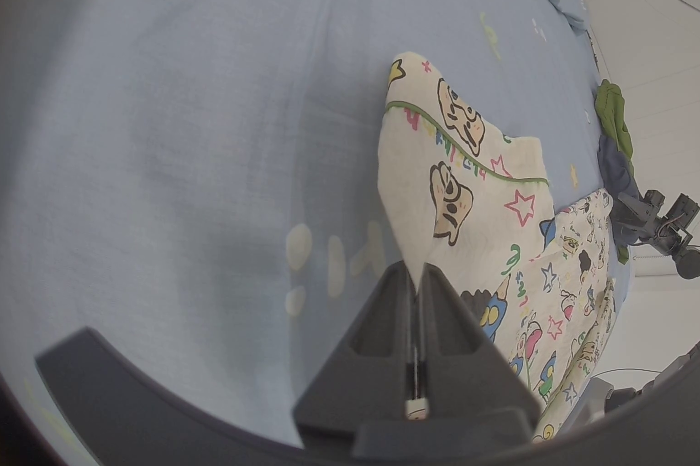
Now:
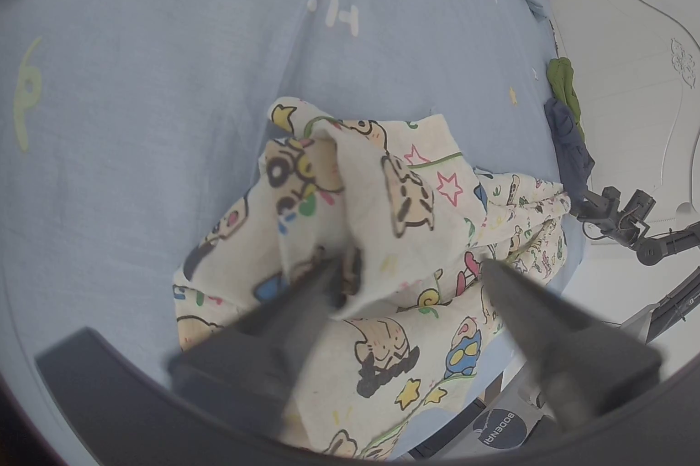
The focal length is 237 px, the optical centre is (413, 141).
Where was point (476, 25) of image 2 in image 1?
[535, 100]
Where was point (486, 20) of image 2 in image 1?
[543, 80]
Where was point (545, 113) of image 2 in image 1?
[599, 164]
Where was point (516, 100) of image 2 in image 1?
[577, 179]
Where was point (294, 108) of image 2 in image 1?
moved
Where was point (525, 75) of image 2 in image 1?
[581, 129]
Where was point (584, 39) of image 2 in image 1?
[625, 49]
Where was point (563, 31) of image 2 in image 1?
[600, 39]
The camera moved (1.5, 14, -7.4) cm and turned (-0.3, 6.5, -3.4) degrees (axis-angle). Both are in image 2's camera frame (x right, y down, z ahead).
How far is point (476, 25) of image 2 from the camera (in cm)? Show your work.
Match in image 1: (535, 100)
Lens distortion: too large to triangulate
Depth ≈ 34.1 cm
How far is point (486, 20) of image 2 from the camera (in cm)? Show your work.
Match in image 1: (543, 80)
Lens distortion: too large to triangulate
Depth ≈ 38.1 cm
